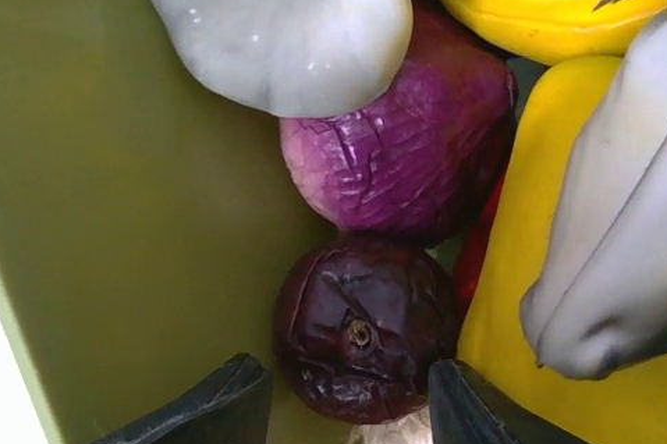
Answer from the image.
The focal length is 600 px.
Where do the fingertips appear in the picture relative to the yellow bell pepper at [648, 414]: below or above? Above.
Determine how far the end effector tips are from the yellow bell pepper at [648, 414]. About 6.8 cm.
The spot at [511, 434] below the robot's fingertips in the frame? Yes.
